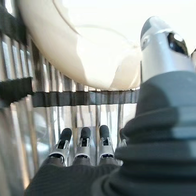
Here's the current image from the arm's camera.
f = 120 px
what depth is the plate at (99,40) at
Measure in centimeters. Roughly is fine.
10 centimeters

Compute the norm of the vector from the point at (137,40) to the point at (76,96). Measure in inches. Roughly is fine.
3 inches

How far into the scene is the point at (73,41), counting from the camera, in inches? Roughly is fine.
4 inches

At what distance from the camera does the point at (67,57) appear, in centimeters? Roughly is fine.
11 centimeters

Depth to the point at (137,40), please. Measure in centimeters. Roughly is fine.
10 centimeters

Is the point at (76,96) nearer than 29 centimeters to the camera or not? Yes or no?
yes

